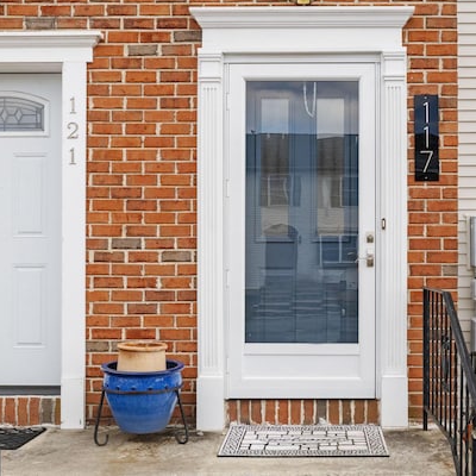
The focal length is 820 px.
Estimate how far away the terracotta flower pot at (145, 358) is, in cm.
451.6
